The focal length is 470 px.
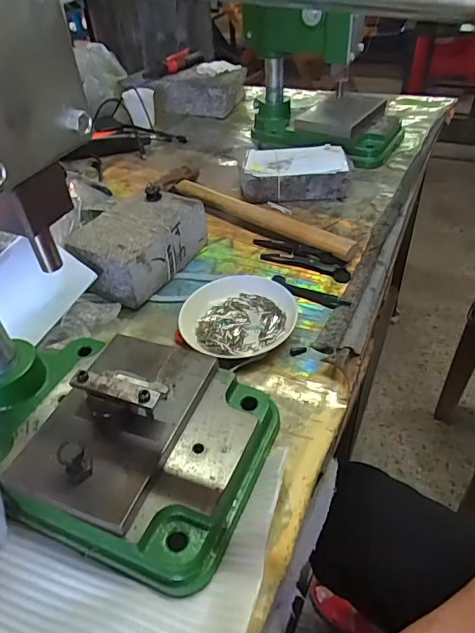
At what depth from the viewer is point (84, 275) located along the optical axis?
47.9 centimetres

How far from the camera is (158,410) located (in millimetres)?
350

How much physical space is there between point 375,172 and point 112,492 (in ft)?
1.910

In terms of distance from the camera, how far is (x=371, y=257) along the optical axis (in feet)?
1.745

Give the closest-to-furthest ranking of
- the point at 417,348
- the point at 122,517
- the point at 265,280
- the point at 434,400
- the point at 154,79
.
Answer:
the point at 122,517 < the point at 265,280 < the point at 154,79 < the point at 434,400 < the point at 417,348

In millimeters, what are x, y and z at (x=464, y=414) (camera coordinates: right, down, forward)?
(478, 207, 981)

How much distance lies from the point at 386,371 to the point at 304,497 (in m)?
0.801

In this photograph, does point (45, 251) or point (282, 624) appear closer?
point (45, 251)

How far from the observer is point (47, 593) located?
307 mm

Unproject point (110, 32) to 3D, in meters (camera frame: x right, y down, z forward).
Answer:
(-0.375, -0.840, 1.378)

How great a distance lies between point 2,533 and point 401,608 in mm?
361

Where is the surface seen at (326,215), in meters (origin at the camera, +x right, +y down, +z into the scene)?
(0.119, -0.135, 0.621)

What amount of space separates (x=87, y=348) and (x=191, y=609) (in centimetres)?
24.1

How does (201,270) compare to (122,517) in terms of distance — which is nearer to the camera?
(122,517)

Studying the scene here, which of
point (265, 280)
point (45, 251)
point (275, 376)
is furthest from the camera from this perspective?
point (265, 280)

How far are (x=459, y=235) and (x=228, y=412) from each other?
1.262m

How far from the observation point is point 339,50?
0.624 meters

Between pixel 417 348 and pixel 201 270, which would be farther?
pixel 417 348

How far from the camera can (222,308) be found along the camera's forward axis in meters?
0.499

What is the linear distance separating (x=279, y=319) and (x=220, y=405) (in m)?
0.142

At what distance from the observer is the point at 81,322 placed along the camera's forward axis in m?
0.469

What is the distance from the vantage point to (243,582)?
29.6cm

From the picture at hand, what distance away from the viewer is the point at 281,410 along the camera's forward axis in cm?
40.7
